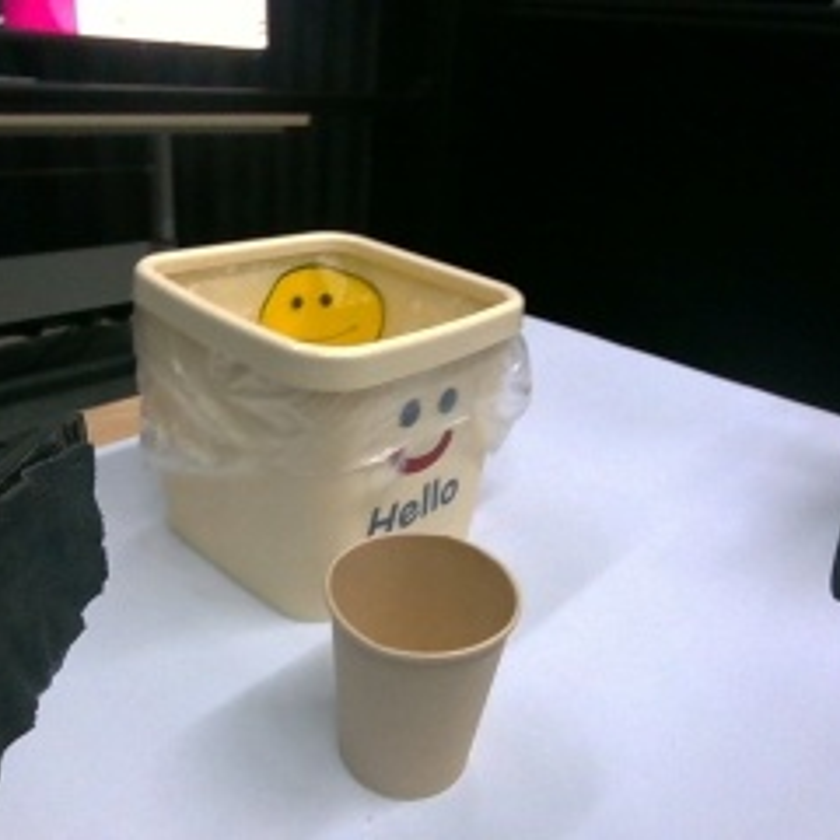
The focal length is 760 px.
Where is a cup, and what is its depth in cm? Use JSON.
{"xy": [418, 589], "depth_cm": 31.9}
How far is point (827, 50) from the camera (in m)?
0.957
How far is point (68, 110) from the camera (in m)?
1.269
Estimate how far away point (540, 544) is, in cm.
45.8
